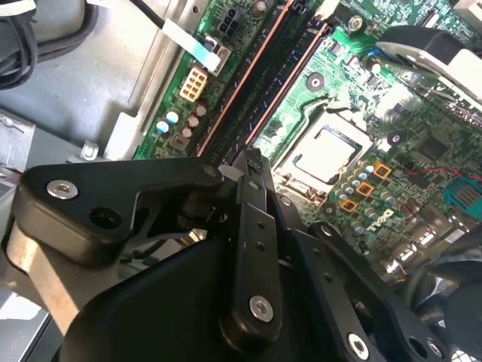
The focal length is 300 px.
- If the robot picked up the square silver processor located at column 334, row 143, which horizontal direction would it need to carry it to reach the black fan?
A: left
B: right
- B: right
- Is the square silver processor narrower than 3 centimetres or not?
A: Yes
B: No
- B: No
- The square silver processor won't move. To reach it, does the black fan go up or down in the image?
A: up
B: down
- A: up
